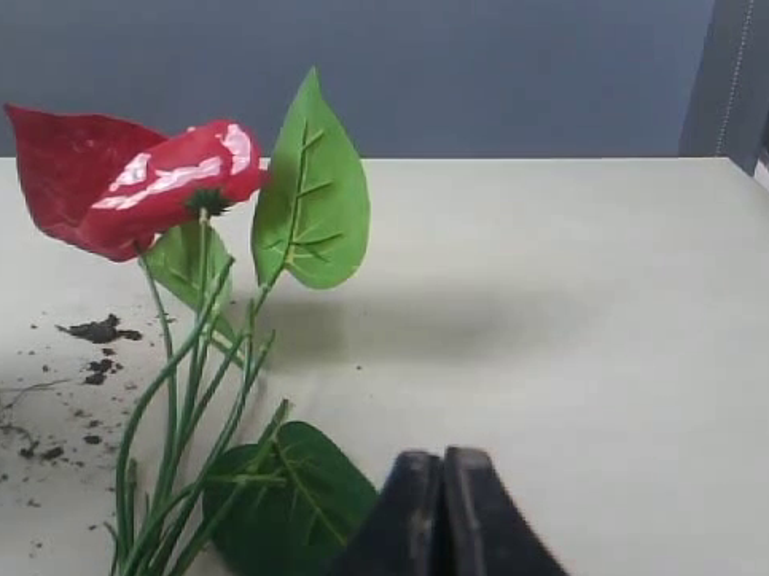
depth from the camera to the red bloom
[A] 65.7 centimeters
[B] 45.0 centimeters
[B] 45.0 centimeters
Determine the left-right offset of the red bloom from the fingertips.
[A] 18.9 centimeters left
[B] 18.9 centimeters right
[A] 18.9 centimeters left
